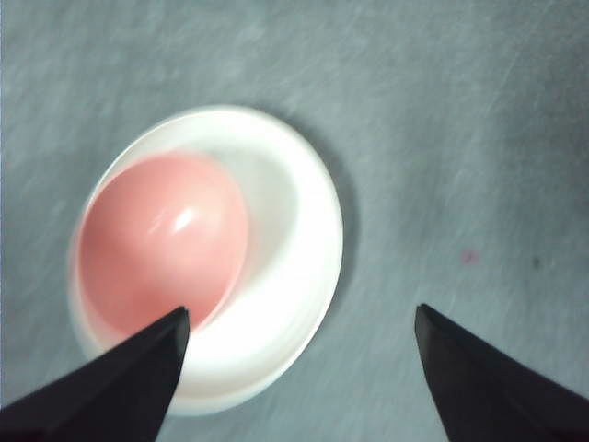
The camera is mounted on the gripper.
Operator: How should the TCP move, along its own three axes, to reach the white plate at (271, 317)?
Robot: left: 0.022 m, down: 0.093 m and forward: 0.137 m
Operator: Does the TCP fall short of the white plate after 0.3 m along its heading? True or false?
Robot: false
